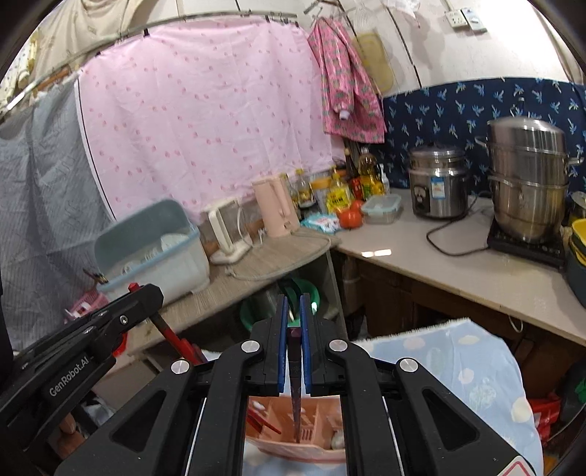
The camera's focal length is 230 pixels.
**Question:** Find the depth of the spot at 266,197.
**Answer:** 0.883 metres

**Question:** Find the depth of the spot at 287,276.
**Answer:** 0.894 metres

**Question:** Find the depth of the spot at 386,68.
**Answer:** 0.852 metres

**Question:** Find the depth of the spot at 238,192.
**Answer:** 0.957 metres

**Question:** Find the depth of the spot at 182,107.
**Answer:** 0.712 metres

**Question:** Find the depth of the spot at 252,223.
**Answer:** 1.026 metres

